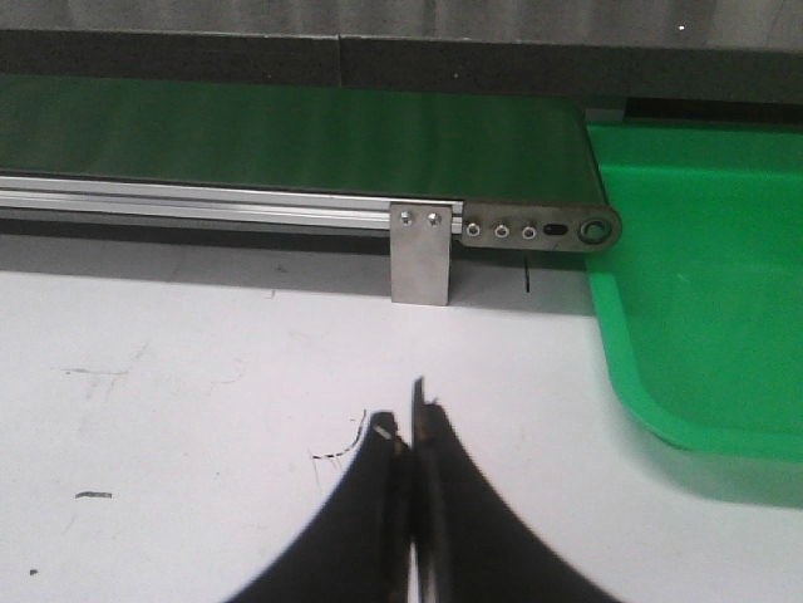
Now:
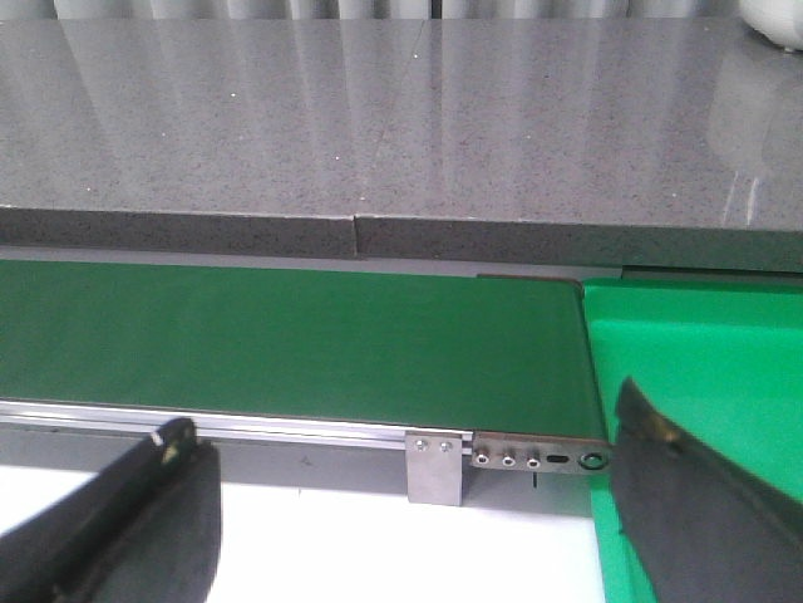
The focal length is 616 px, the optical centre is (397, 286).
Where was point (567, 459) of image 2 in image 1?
[566, 229]
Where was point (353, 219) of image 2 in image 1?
[338, 39]
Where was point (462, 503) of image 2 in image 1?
[449, 301]
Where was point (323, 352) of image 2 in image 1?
[301, 143]
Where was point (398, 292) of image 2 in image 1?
[385, 102]
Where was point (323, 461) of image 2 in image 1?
[299, 270]
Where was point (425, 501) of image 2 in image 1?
[410, 300]
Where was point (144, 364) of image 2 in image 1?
[103, 147]
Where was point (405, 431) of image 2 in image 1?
[389, 202]
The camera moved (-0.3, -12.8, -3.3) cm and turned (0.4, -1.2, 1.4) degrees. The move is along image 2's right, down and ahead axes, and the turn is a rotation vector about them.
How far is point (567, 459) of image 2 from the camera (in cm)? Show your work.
In image 1: (566, 229)
Lens distortion: small
Corrected for the turn = (566, 229) rotated by (-0.4, 1.2, -1.4) degrees = (578, 229)
Disparity in y = 229 - 459 = -230 px
Pixels from centre = 229 - 286 = -57 px
Depth = (focal length * move down - pixels from centre * move ahead) / disparity = (616 * (-12.8) - (-57) * (-3.3)) / (-230) = (-7884.8 - 188.1) / (-230) = -8072.9 / (-230) = 35.1 cm
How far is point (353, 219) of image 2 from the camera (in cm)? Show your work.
In image 1: (338, 39)
Lens distortion: small
Corrected for the turn = (338, 39) rotated by (-0.4, 1.2, -1.4) degrees = (345, 46)
Disparity in y = 46 - 219 = -173 px
Pixels from centre = 46 - 286 = -240 px
Depth = (focal length * move down - pixels from centre * move ahead) / disparity = (616 * (-12.8) - (-240) * (-3.3)) / (-173) = (-7884.8 - 792) / (-173) = -8676.8 / (-173) = 50.2 cm
